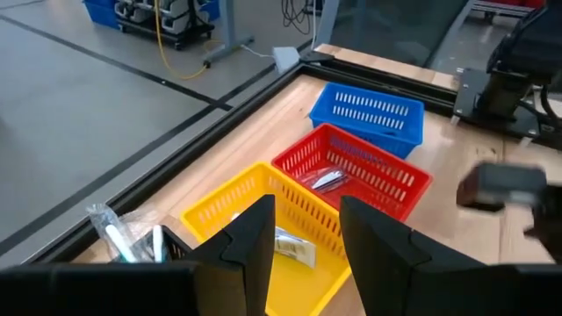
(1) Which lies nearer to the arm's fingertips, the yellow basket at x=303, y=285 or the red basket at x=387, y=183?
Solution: the yellow basket
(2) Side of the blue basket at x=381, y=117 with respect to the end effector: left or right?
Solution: right
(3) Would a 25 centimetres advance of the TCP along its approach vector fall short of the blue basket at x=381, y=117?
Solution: yes
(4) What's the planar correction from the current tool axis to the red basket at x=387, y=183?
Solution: 12.0 centimetres to the right and 9.3 centimetres down
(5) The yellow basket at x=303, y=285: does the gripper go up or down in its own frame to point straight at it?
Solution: down
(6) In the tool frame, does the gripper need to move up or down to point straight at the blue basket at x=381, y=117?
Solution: down
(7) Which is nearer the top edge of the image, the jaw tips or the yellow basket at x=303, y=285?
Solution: the jaw tips
